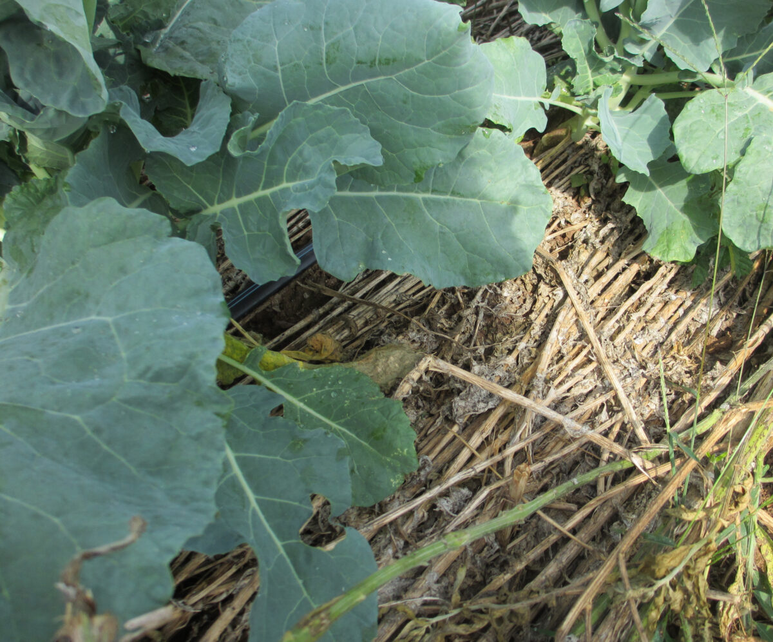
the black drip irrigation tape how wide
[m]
0.013 metres
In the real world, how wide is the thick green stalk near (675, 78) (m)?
0.012 metres
